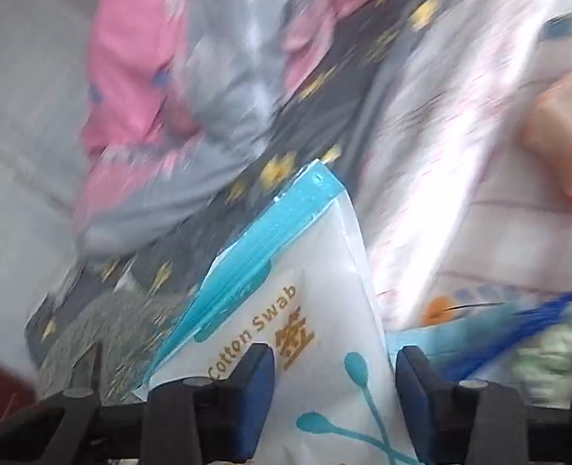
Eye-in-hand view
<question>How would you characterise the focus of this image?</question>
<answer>The foreground is fairly sharp, whereas the background is noticeably blurred.</answer>
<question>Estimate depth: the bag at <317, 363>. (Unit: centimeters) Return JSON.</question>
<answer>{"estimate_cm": 13.4}</answer>
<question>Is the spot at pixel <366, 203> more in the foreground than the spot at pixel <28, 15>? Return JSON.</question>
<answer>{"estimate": true}</answer>
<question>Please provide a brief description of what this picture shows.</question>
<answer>A white and turquoise packet labelled "Cotton Swab" is seen close up between dark gripper fingers, with patterned fabrics and other colourful items blurred behind it.</answer>
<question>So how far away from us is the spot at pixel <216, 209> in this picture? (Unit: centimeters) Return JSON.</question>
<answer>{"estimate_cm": 103.2}</answer>
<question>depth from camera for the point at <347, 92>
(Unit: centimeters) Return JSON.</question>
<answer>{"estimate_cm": 77.2}</answer>
